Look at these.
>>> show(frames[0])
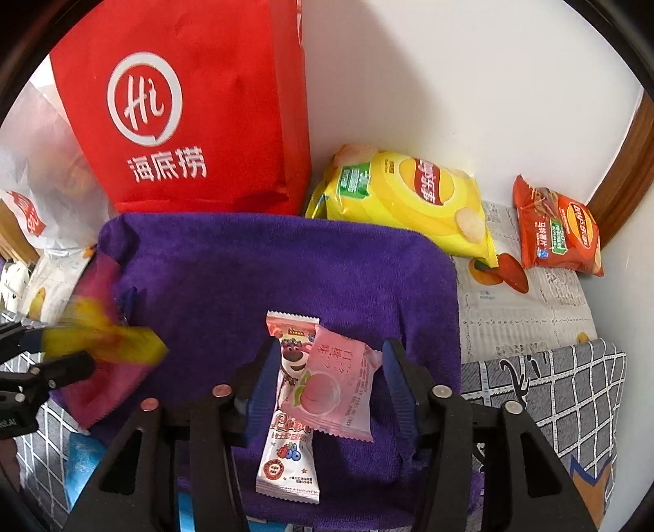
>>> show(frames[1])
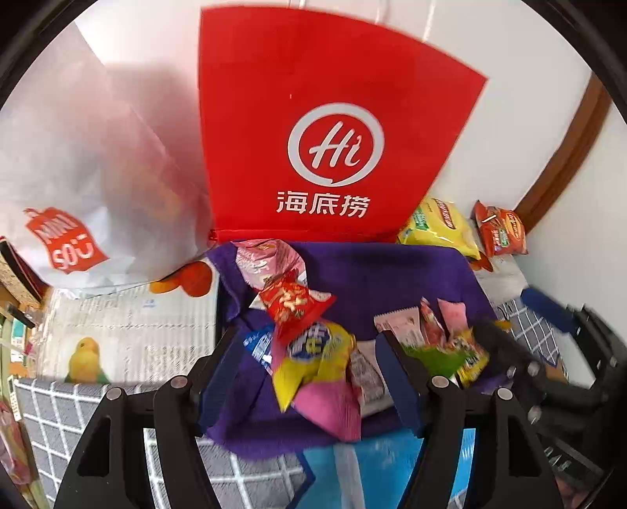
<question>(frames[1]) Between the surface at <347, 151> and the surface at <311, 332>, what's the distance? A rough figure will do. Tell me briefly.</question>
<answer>I'd say 6 inches.</answer>
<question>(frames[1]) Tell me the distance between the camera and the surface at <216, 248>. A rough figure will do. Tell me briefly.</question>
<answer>The camera is 10 inches from the surface at <216, 248>.</answer>
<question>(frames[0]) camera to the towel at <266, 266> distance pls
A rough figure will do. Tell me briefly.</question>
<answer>Roughly 8 inches from the viewpoint.</answer>
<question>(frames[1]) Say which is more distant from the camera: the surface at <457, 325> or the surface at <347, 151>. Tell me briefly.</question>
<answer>The surface at <457, 325> is farther.</answer>
